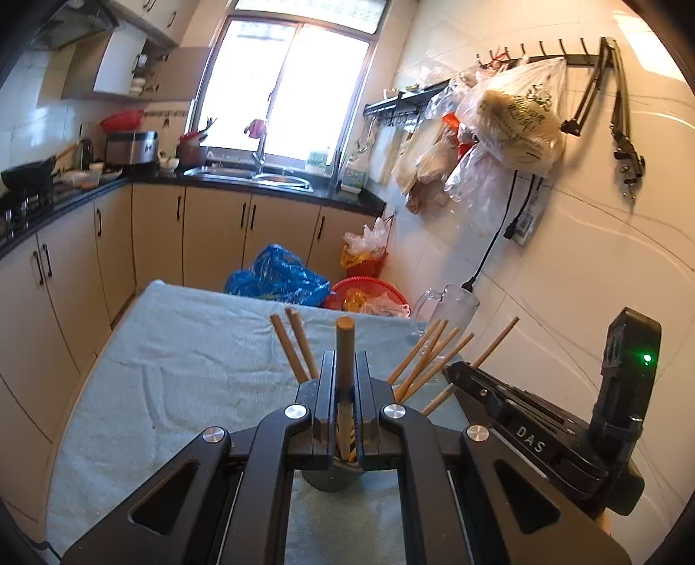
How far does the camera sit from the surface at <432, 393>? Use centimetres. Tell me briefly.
45 cm.

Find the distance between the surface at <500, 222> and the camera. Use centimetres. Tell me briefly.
62 cm.

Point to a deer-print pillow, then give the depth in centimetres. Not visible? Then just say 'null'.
null

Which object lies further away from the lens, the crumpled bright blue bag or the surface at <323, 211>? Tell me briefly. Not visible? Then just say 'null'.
That's the surface at <323, 211>.

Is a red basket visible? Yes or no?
Yes.

